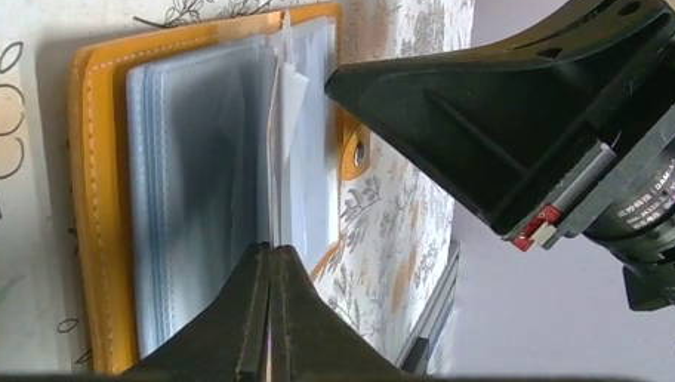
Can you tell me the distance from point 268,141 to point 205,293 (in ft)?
0.150

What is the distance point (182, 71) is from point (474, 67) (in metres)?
0.129

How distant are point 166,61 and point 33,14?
3.2cm

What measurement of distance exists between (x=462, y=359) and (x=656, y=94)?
0.598m

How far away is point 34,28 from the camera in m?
0.107

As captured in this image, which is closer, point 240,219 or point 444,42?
point 240,219

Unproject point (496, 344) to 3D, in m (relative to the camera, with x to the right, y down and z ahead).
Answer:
(0.185, 0.180, 0.771)

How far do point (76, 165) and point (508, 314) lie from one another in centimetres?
70.3

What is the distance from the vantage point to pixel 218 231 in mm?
163

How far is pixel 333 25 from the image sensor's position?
9.45 inches

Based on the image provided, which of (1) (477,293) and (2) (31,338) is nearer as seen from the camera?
(2) (31,338)

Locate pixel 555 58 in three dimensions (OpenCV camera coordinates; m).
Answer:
(0.077, -0.047, 0.231)

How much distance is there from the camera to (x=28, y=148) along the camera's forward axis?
0.360 feet

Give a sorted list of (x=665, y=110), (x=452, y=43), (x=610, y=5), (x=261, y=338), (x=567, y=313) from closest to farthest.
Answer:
(x=261, y=338) < (x=665, y=110) < (x=610, y=5) < (x=452, y=43) < (x=567, y=313)

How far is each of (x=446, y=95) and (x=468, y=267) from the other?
1.809 ft

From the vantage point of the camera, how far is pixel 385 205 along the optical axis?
0.380 m

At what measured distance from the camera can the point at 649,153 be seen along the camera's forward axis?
237mm

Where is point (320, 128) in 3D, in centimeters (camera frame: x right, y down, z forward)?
(-0.7, -2.4, 24.1)

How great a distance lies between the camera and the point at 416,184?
0.463m

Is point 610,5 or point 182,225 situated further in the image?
point 610,5

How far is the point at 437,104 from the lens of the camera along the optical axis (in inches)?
9.45

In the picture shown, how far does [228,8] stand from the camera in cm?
17.1

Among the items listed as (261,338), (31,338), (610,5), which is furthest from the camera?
(610,5)
